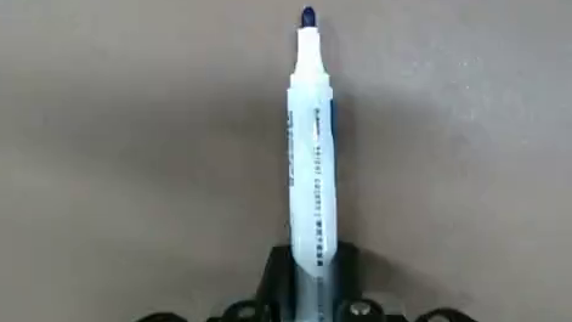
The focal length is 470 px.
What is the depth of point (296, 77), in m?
0.149
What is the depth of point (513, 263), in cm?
15.4
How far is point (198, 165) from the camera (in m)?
0.158
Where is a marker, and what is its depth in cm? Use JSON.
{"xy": [311, 142], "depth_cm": 14.2}
